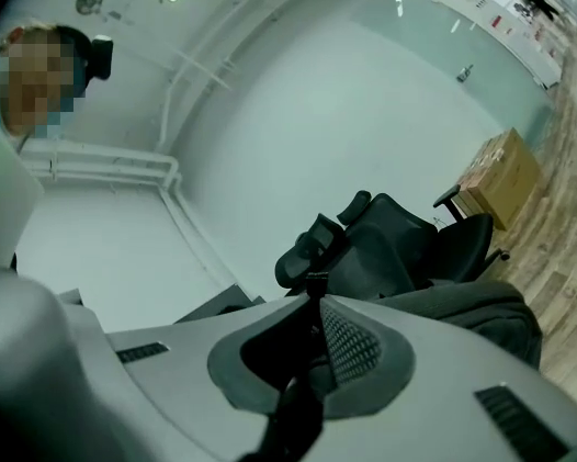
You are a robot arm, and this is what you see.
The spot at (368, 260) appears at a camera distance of 49 cm.
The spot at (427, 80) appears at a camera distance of 89 cm.
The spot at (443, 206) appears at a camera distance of 112 cm.
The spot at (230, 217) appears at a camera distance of 198 cm.
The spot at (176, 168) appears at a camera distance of 187 cm.
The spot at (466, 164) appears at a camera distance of 94 cm.
